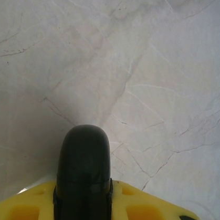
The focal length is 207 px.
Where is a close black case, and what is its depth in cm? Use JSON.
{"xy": [83, 173], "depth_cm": 7.0}
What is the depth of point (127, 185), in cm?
8.2
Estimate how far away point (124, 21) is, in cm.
12.3
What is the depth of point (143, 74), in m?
0.14
